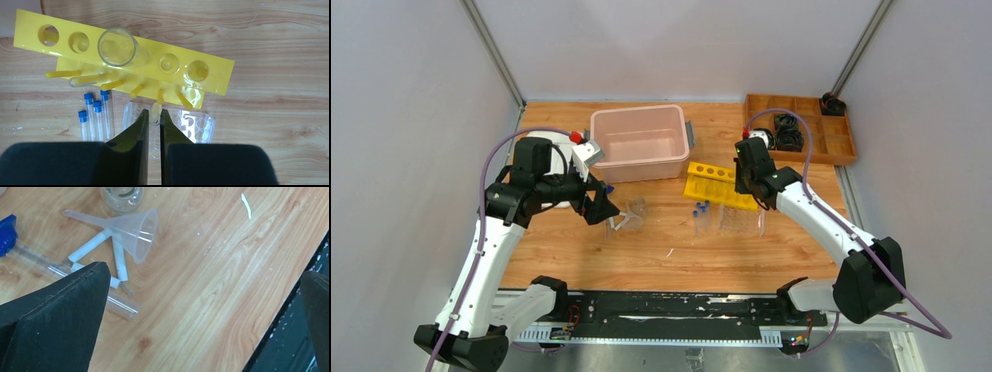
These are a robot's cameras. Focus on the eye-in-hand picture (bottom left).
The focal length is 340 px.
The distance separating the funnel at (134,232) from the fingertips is 24.4 cm.
